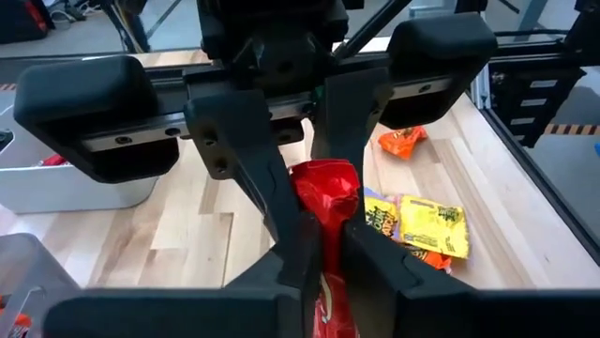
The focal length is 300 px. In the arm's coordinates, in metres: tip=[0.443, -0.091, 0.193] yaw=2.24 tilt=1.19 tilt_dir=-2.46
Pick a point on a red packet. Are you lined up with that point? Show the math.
Red packet: pixel (325, 181)
Where the gripper would land if lowered straight down: (330, 225)
Error right in the image ≈ -0.002 m
Error up in the image ≈ 0.007 m
Image right, in the arm's axes = (cos(yaw), sin(yaw)) = (cos(2.24), sin(2.24)) = (-0.620, 0.784)
Image up, in the arm's axes = (-sin(yaw), cos(yaw)) = (-0.784, -0.620)
Move = error right × image right + error up × image up = -0.002 × (-0.620, 0.784) + 0.007 × (-0.784, -0.620) = (-0.004, -0.006) m
Target = tip + move = (0.443, -0.091) + (-0.004, -0.006) = (0.439, -0.097) m
Length of the move = √((-0.004)² + (-0.006)²) = 0.007 m
Lined up (within 0.02 m)? 0.007 < 0.02, so yes
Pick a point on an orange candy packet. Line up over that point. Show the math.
Orange candy packet: pixel (397, 141)
Where the gripper would land if lowered straight down: (330, 225)
Error right in the image ≈ 0.108 m
Error up in the image ≈ 0.254 m
Image right, in the arm's axes = (cos(yaw), sin(yaw)) = (cos(2.24), sin(2.24)) = (-0.620, 0.784)
Image up, in the arm's axes = (-sin(yaw), cos(yaw)) = (-0.784, -0.620)
Move = error right × image right + error up × image up = 0.108 × (-0.620, 0.784) + 0.254 × (-0.784, -0.620) = (-0.266, -0.073) m
Target = tip + move = (0.443, -0.091) + (-0.266, -0.073) = (0.177, -0.164) m
Length of the move = √((-0.266)² + (-0.073)²) = 0.276 m
Already lined up (within 0.02 m)? 0.276 ≥ 0.02, so no
